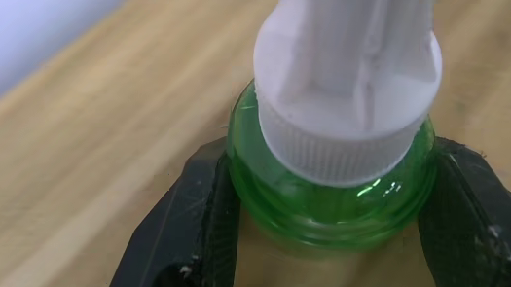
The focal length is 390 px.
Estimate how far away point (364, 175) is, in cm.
6.5
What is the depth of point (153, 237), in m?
0.06
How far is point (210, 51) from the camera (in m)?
0.12
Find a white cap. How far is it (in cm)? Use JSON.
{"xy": [346, 61], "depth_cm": 5.4}
